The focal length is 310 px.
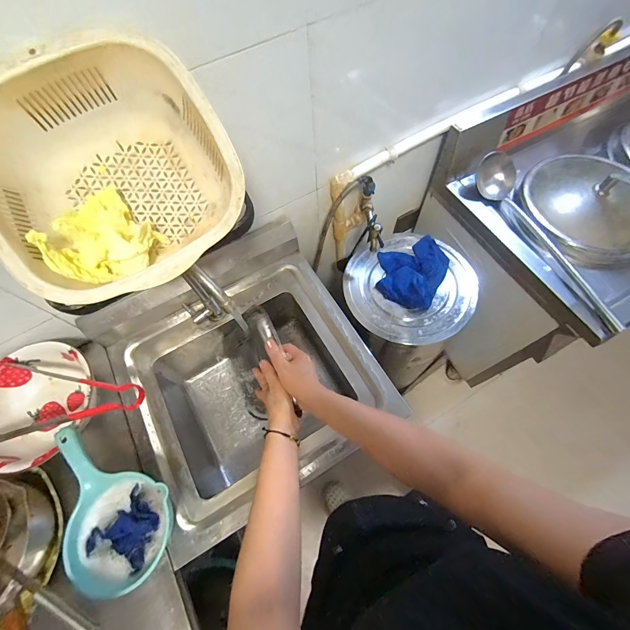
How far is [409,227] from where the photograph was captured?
3.462 feet

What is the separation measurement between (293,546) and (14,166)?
0.542 meters

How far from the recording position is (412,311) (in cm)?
75.3

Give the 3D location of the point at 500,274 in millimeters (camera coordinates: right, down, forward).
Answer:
(477, -105, 804)

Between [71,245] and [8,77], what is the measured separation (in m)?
0.171

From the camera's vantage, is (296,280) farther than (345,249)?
No

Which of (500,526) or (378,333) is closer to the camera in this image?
(500,526)

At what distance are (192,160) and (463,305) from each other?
646 millimetres

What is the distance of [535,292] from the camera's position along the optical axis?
0.733 m

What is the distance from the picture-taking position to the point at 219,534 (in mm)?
544

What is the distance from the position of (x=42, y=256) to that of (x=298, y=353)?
1.129 feet

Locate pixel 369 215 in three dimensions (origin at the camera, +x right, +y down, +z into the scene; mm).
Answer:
(132, -241, 756)

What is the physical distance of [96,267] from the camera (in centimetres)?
37.9

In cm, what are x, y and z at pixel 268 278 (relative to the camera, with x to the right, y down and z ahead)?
(-11.1, -8.7, 74.2)

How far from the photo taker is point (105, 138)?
16.05 inches

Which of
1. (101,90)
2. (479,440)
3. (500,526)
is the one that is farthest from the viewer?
(479,440)

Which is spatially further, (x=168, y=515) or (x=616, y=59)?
(x=616, y=59)

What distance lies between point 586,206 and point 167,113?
893 millimetres

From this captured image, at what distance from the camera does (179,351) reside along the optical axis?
0.708 meters

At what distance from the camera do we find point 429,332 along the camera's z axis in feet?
2.357

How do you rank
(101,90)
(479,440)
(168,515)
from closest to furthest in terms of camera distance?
(101,90) < (168,515) < (479,440)

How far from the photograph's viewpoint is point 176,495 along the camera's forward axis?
0.569 metres

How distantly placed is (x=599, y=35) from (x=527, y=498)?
1038 mm
